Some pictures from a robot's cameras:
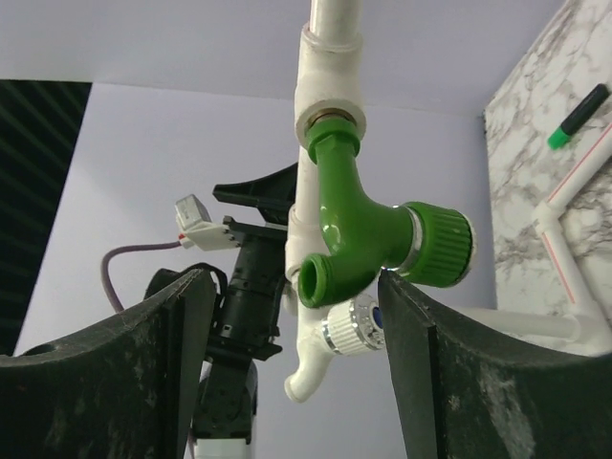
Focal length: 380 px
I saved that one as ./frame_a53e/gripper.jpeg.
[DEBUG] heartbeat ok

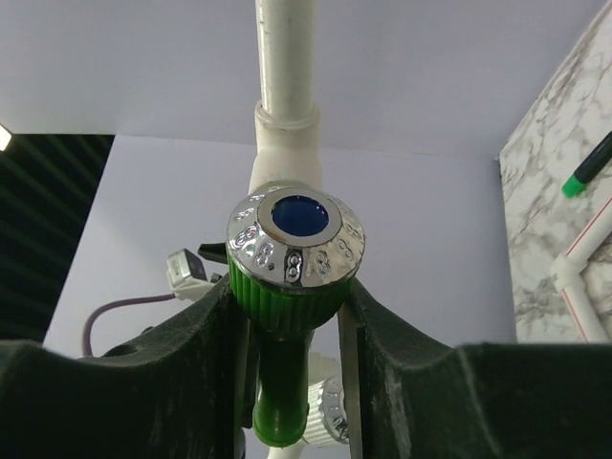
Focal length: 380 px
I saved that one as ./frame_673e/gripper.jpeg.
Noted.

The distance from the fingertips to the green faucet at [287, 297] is 59 millimetres.
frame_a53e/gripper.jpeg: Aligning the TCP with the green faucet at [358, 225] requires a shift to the right.
